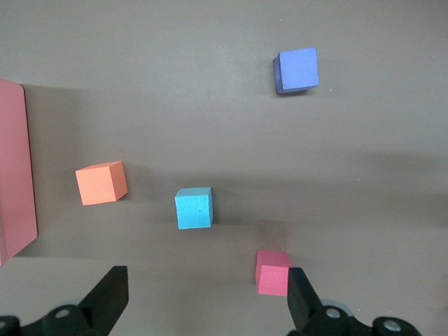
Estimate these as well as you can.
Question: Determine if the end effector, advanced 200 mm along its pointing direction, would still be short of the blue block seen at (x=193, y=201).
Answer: Yes

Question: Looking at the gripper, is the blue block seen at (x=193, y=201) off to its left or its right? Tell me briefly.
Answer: Left!

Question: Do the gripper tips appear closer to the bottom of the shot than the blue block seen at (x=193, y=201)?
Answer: Yes

